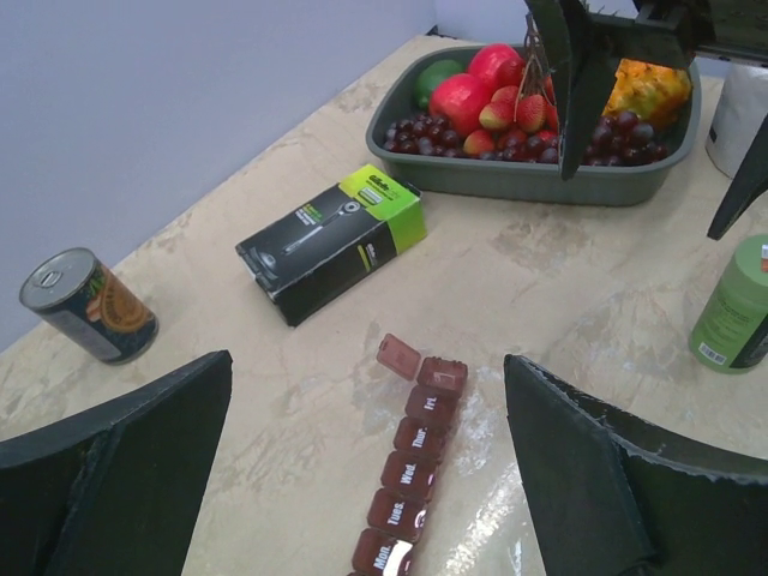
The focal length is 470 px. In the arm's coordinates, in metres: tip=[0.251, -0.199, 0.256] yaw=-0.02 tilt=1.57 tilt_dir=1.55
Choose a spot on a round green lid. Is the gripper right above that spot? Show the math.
Round green lid: at (748, 275)
Spot straight below the gripper: (461, 551)
Offset right in the picture ≈ 0.210 m
Offset up in the picture ≈ 0.121 m
Picture right, in the arm's axes = (cos(yaw), sin(yaw)) = (cos(-0.02), sin(-0.02)) = (1.000, -0.020)
Picture up, in the arm's axes = (-sin(yaw), cos(yaw)) = (0.020, 1.000)
Move = offset right × picture right + offset up × picture up = 0.210 × (1.000, -0.020) + 0.121 × (0.020, 1.000) = (0.212, 0.117) m
Target = tip + move = (0.251, -0.199) + (0.212, 0.117) = (0.463, -0.082) m
Distance to move = √(0.212² + 0.117²) = 0.242 m
Lined up (within 0.02 m)? 0.242 ≥ 0.02, so no
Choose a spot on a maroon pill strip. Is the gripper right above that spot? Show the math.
Maroon pill strip: at (399, 510)
Spot straight below the gripper: (461, 551)
Offset right in the picture ≈ -0.038 m
Offset up in the picture ≈ 0.023 m
Picture right, in the arm's axes = (cos(yaw), sin(yaw)) = (cos(-0.02), sin(-0.02)) = (1.000, -0.020)
Picture up, in the arm's axes = (-sin(yaw), cos(yaw)) = (0.020, 1.000)
Move = offset right × picture right + offset up × picture up = -0.038 × (1.000, -0.020) + 0.023 × (0.020, 1.000) = (-0.038, 0.024) m
Target = tip + move = (0.251, -0.199) + (-0.038, 0.024) = (0.213, -0.175) m
Distance to move = √((-0.038)² + 0.024²) = 0.045 m
Lined up (within 0.02 m)? 0.045 ≥ 0.02, so no
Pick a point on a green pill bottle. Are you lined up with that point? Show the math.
Green pill bottle: at (729, 336)
Spot straight below the gripper: (461, 551)
Offset right in the picture ≈ 0.211 m
Offset up in the picture ≈ 0.114 m
Picture right, in the arm's axes = (cos(yaw), sin(yaw)) = (cos(-0.02), sin(-0.02)) = (1.000, -0.020)
Picture up, in the arm's axes = (-sin(yaw), cos(yaw)) = (0.020, 1.000)
Move = offset right × picture right + offset up × picture up = 0.211 × (1.000, -0.020) + 0.114 × (0.020, 1.000) = (0.213, 0.110) m
Target = tip + move = (0.251, -0.199) + (0.213, 0.110) = (0.464, -0.089) m
Distance to move = √(0.213² + 0.110²) = 0.240 m
Lined up (within 0.02 m)? 0.240 ≥ 0.02, so no
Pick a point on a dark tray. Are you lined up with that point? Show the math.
Dark tray: at (513, 180)
Spot straight below the gripper: (461, 551)
Offset right in the picture ≈ 0.098 m
Offset up in the picture ≈ 0.335 m
Picture right, in the arm's axes = (cos(yaw), sin(yaw)) = (cos(-0.02), sin(-0.02)) = (1.000, -0.020)
Picture up, in the arm's axes = (-sin(yaw), cos(yaw)) = (0.020, 1.000)
Move = offset right × picture right + offset up × picture up = 0.098 × (1.000, -0.020) + 0.335 × (0.020, 1.000) = (0.105, 0.333) m
Target = tip + move = (0.251, -0.199) + (0.105, 0.333) = (0.356, 0.134) m
Distance to move = √(0.105² + 0.333²) = 0.349 m
Lined up (within 0.02 m)? 0.349 ≥ 0.02, so no
